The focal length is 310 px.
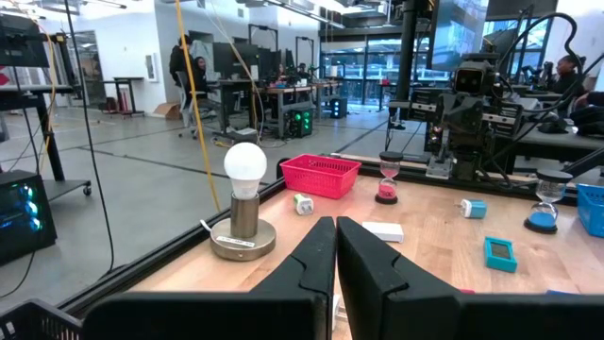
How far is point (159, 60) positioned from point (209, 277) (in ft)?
20.373

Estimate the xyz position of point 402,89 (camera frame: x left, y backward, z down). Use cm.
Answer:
(-38.3, -119.0, -32.8)

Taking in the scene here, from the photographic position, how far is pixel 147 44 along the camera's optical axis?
552.9 centimetres

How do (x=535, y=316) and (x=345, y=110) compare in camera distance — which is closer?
(x=535, y=316)

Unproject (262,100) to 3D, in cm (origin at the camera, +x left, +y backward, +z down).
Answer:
(60.6, -447.5, -106.3)

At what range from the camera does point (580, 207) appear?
543 mm

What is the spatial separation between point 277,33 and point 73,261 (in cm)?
442.8

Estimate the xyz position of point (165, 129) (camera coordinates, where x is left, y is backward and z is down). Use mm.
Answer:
(2398, -5272, -751)

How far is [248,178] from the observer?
41.0 cm

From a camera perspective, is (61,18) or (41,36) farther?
(61,18)

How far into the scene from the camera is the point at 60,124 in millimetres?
5507

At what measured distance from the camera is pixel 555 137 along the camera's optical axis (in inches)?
36.09

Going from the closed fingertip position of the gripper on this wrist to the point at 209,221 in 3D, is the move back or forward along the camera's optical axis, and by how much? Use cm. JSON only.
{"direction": "forward", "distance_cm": 38.9}

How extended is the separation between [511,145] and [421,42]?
491 millimetres

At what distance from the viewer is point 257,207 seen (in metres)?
0.444

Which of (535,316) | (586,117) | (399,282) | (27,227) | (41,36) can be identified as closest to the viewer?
(535,316)

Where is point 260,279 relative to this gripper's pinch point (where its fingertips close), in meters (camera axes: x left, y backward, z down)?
(0.066, -0.279, 0.115)

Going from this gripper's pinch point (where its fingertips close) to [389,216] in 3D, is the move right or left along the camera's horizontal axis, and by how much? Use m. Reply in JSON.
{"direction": "right", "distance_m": 0.146}

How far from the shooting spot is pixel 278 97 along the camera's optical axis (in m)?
4.269

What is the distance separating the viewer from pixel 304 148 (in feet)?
12.709

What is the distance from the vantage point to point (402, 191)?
682 mm

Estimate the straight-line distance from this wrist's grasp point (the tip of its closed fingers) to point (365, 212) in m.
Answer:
0.483

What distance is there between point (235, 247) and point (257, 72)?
4096 millimetres

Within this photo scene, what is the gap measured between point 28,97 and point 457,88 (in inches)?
116.81

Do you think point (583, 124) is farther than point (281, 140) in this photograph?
No

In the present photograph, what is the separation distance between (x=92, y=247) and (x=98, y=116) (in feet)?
16.746

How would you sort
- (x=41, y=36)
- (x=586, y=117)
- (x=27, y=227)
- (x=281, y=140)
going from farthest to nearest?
(x=281, y=140) > (x=41, y=36) > (x=27, y=227) > (x=586, y=117)
